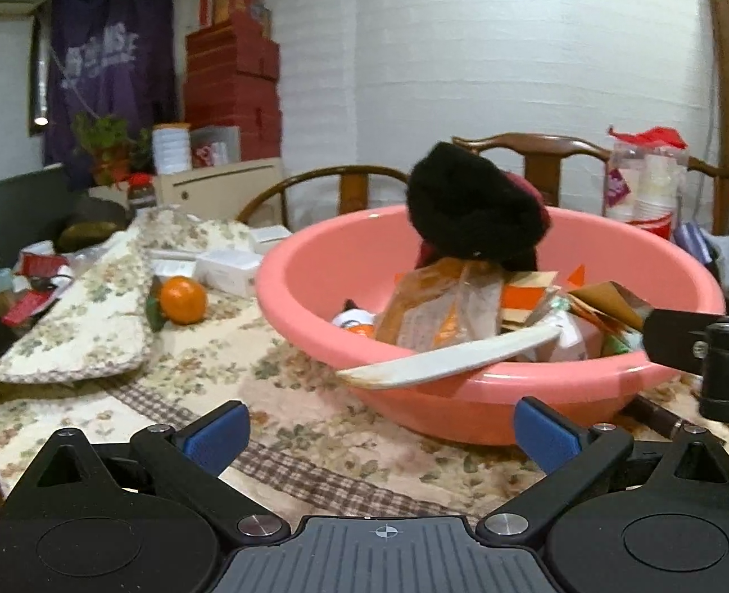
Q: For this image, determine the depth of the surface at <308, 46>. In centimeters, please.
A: About 149.4 cm.
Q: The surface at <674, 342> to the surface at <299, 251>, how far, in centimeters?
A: About 28.5 cm.
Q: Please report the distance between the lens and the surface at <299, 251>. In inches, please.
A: About 13.6 in.
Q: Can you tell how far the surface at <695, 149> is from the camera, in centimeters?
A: About 110.6 cm.
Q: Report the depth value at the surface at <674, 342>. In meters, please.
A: About 0.116 m.
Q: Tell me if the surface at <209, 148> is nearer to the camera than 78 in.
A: Yes.
